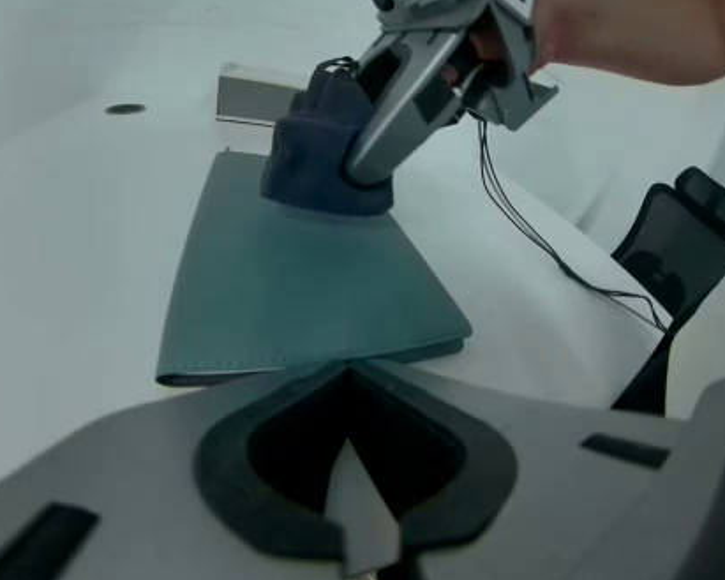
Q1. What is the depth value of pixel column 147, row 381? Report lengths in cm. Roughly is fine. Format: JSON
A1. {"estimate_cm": 9}

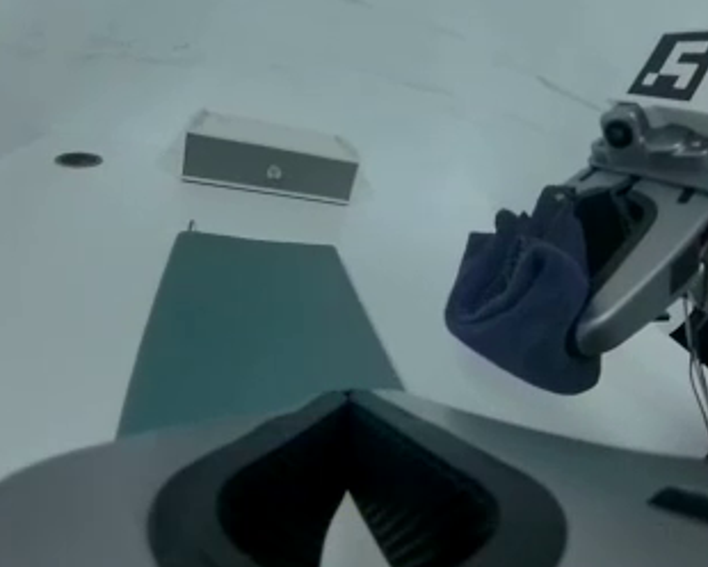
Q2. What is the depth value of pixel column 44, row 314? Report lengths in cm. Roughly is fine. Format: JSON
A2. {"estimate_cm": 18}

